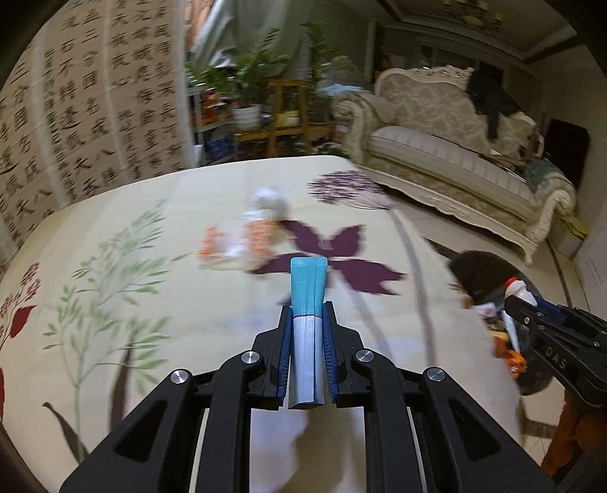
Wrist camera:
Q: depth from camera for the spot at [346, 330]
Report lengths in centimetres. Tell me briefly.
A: The spot at [346, 330] has a depth from the camera of 9.6 cm.
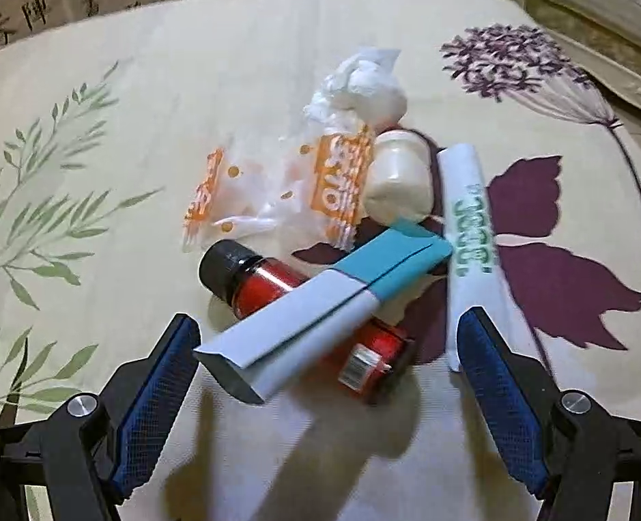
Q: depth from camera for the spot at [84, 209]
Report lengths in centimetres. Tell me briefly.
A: The spot at [84, 209] has a depth from the camera of 17.1 cm.
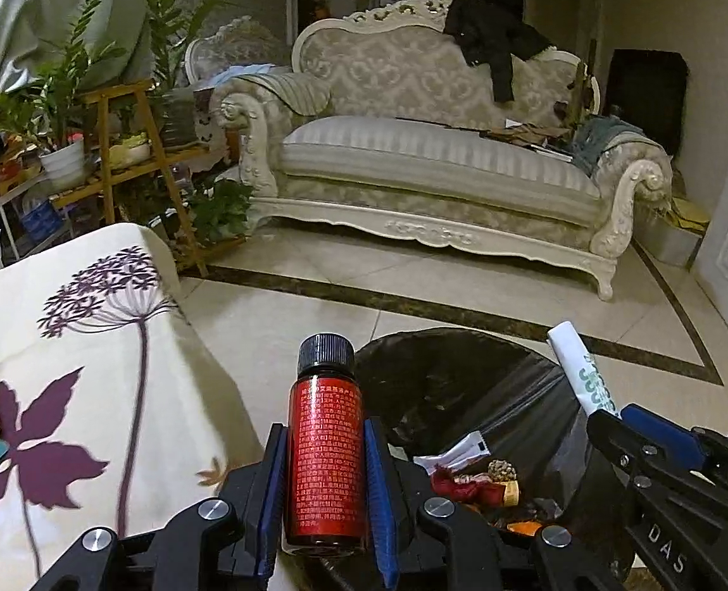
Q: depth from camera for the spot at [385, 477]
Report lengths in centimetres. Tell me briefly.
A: The spot at [385, 477] has a depth from the camera of 8.6 cm.
